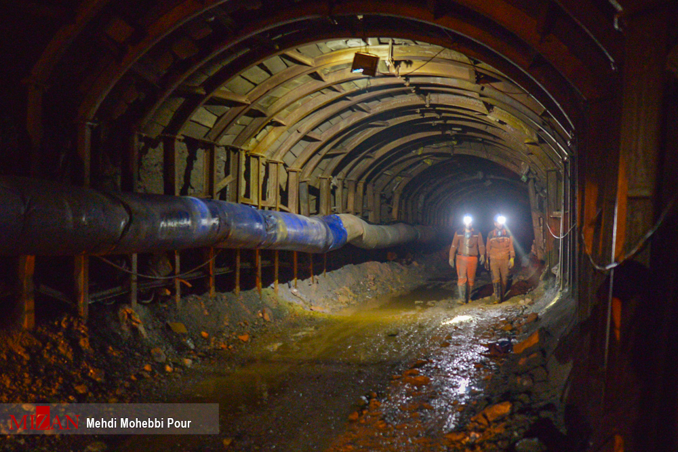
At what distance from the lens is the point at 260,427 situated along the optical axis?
387 cm

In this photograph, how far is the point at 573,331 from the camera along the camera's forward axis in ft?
14.2

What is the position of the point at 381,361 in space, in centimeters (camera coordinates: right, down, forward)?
(56, 181, 557)

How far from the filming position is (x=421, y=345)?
6215 mm

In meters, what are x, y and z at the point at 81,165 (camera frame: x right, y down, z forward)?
(-3.25, -0.76, 5.29)

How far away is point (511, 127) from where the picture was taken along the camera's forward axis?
8758 mm

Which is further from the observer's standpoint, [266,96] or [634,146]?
[266,96]

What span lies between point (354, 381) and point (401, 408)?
0.83m

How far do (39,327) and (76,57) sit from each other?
3195 millimetres

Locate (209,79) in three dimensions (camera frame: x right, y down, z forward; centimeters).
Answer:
(-199, -226, 646)

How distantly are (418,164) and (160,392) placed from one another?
1238cm

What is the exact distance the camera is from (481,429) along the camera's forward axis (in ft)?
11.9

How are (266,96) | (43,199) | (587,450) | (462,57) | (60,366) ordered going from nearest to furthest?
(587,450)
(43,199)
(60,366)
(462,57)
(266,96)

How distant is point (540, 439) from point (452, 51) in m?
5.11

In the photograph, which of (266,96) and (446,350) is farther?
(266,96)

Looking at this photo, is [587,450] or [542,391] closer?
[587,450]

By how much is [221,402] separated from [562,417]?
10.6ft

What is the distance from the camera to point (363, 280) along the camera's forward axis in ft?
40.6

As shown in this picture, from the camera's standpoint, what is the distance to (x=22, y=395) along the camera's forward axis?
12.6ft

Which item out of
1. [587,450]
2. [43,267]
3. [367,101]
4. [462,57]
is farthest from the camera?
[367,101]

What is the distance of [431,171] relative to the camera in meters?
16.9

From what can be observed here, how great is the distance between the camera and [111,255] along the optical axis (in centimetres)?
588

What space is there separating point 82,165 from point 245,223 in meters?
2.29
